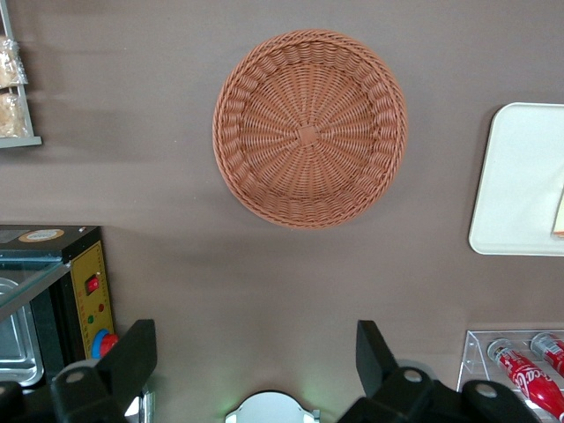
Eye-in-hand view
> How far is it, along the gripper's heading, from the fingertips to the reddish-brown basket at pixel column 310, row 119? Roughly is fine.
About 0.41 m
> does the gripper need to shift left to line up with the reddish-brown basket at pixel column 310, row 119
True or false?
False
